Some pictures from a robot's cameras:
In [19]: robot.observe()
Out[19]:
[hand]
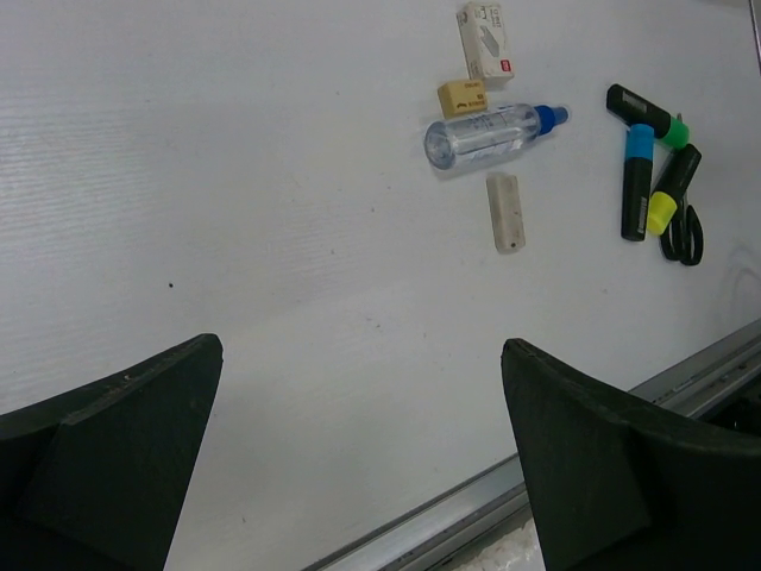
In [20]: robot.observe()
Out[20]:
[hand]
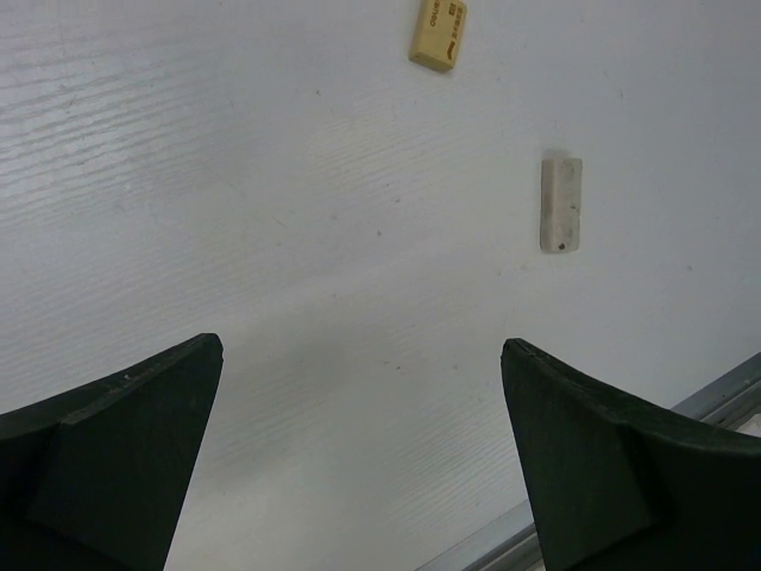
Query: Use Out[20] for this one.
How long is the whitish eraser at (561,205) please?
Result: 5.5cm
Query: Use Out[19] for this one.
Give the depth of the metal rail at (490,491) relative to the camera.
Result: 33.3cm
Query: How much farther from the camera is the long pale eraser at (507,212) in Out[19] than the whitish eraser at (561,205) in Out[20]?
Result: 7.0cm
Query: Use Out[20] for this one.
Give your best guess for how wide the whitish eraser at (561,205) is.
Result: 2.4cm
